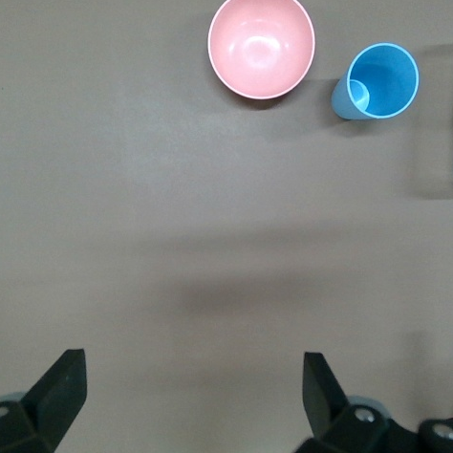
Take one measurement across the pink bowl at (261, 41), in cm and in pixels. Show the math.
Real size ≈ 13.8 cm
Opposite edges: (207, 46), (313, 46)
Size in the image = 313 - 207 = 106 px
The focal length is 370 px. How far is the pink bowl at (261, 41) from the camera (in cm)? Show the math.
Depth = focal length · real size / size in the image = 370 · 13.8 / 106 = 48.2 cm
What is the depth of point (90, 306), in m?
0.563
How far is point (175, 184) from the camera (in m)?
0.542
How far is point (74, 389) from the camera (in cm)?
13.8
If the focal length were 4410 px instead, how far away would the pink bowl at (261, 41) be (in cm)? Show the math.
Depth = focal length · real size / size in the image = 4410 · 13.8 / 106 = 574.1 cm
